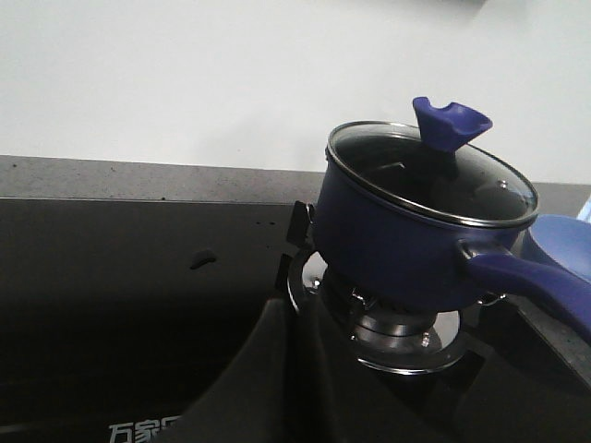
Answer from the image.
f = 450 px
The vector from point (500, 404) to the lid knob at (452, 125) has a length of 22.0 cm.
The extra depth of point (172, 81) over point (379, 244) is 20.6 cm.
A straight line from the pot at (406, 240) to point (185, 425) would be 25.8 cm long.
